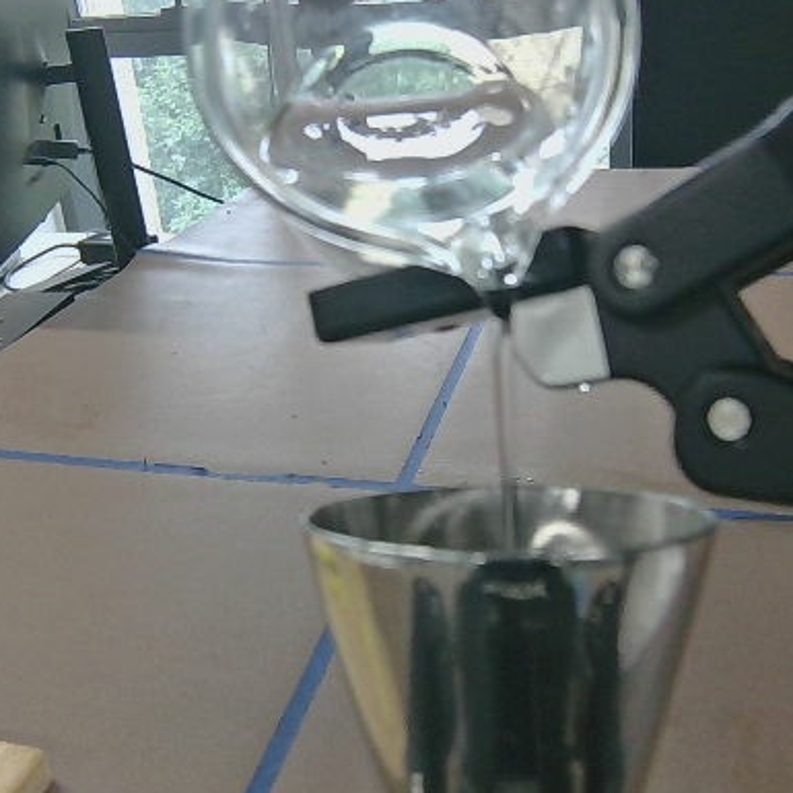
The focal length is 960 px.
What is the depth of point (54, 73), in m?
1.08
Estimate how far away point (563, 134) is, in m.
0.14
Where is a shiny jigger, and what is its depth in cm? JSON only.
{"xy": [511, 651], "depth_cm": 13.1}
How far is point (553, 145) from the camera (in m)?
0.14
